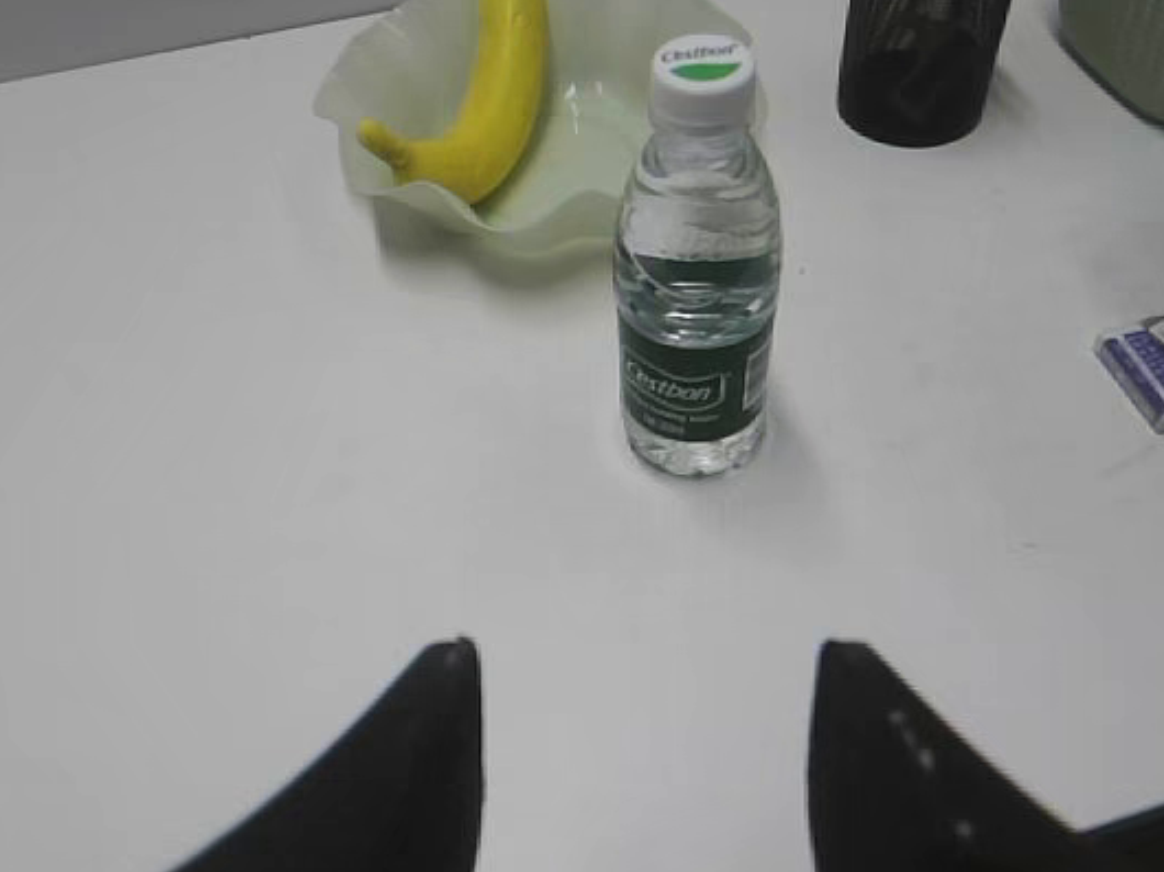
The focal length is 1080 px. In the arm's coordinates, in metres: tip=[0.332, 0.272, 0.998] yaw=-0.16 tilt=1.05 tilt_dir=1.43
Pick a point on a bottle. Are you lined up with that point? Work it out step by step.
Bottle: pixel (699, 214)
Spot straight below the gripper: below the picture
Error right in the picture: about 0.017 m
Error up in the picture: about 0.216 m
Picture right, in the arm's axes = (cos(yaw), sin(yaw)) = (cos(-0.16), sin(-0.16)) = (0.987, -0.159)
Picture up, in the arm's axes = (-sin(yaw), cos(yaw)) = (0.159, 0.987)
Move = error right * picture right + error up * picture up = 0.017 * (0.987, -0.159) + 0.216 * (0.159, 0.987) = (0.051, 0.210) m
Goal = tip + move = (0.332, 0.272) + (0.051, 0.210) = (0.383, 0.482) m
Distance to move = sqrt(0.051^2 + 0.210^2) = 0.216 m
Lined up (within 0.02 m)? 0.216 >= 0.02, so no
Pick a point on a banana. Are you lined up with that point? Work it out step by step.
Banana: pixel (475, 154)
Spot straight below the gripper: below the picture
Error right in the picture: about -0.082 m
Error up in the picture: about 0.375 m
Picture right, in the arm's axes = (cos(yaw), sin(yaw)) = (cos(-0.16), sin(-0.16)) = (0.987, -0.159)
Picture up, in the arm's axes = (-sin(yaw), cos(yaw)) = (0.159, 0.987)
Move = error right * picture right + error up * picture up = -0.082 * (0.987, -0.159) + 0.375 * (0.159, 0.987) = (-0.021, 0.383) m
Goal = tip + move = (0.332, 0.272) + (-0.021, 0.383) = (0.311, 0.655) m
Distance to move = sqrt((-0.021)^2 + 0.383^2) = 0.384 m
Lined up (within 0.02 m)? 0.384 >= 0.02, so no
